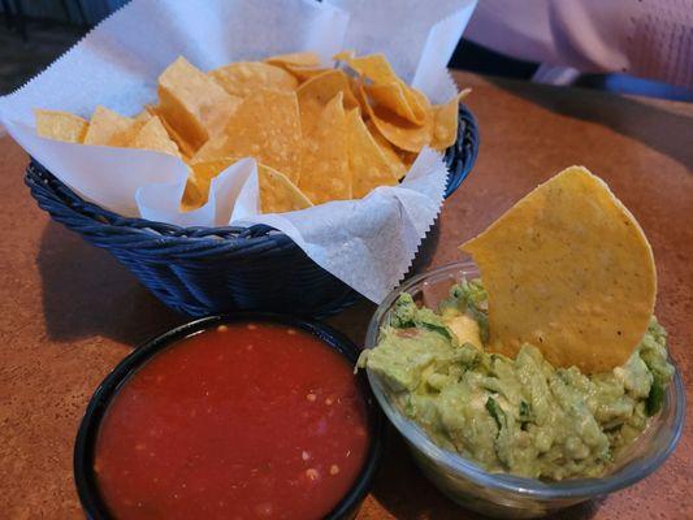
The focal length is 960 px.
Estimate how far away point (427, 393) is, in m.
0.36
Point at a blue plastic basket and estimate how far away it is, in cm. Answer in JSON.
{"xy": [220, 250], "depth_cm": 39.6}
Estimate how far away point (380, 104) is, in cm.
55.0
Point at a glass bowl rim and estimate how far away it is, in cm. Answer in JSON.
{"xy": [506, 479], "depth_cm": 34.2}
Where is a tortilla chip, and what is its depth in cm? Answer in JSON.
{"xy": [567, 273], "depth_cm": 37.0}
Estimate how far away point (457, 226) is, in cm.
55.2
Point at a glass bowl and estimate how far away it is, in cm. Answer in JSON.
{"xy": [509, 485], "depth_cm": 34.0}
